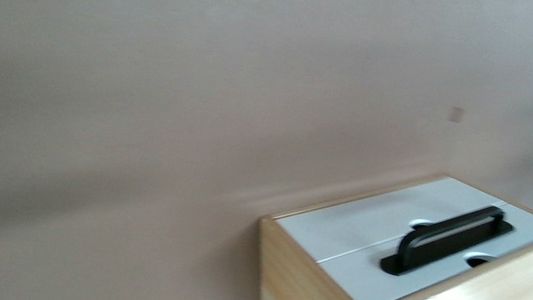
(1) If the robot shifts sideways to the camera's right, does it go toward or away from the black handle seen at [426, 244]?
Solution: toward
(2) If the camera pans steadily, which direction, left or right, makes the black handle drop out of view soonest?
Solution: left
